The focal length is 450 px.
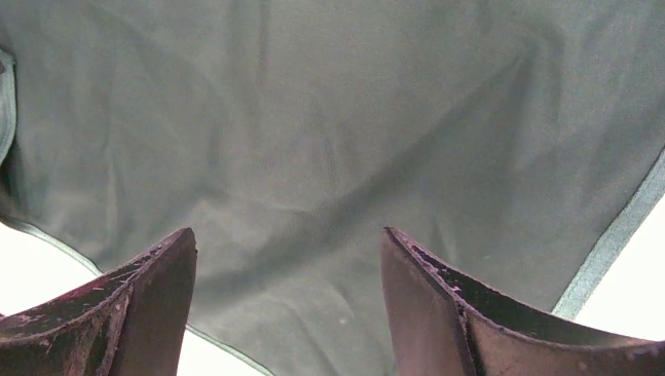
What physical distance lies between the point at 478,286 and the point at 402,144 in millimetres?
95

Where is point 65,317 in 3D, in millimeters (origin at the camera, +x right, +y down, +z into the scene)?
(-45, 22, 72)

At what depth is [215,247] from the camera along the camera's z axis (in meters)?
0.25

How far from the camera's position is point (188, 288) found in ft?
0.44

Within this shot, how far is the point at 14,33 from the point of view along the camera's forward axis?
25.3cm

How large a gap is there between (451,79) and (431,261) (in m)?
0.08

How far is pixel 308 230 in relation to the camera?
218 millimetres

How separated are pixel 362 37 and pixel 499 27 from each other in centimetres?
5.0

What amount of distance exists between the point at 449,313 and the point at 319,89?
127mm

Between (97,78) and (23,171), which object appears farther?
(23,171)

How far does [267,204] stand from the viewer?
223 millimetres

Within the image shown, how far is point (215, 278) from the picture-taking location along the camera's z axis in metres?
0.26

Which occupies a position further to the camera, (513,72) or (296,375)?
(296,375)

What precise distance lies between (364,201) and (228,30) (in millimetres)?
99

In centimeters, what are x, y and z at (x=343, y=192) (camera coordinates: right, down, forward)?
(0.5, 0.2, 20.3)

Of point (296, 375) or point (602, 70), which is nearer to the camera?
point (602, 70)

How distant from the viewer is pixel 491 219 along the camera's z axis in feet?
0.60

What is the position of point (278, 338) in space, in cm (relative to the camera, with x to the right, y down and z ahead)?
(-3.1, 8.5, 25.2)

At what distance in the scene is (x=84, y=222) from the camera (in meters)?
0.29

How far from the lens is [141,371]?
9.2cm

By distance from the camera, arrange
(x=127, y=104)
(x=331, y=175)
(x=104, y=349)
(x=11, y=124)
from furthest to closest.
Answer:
(x=11, y=124)
(x=127, y=104)
(x=331, y=175)
(x=104, y=349)

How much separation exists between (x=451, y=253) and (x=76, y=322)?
154mm

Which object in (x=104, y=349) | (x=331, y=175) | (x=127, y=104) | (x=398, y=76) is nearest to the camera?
(x=104, y=349)
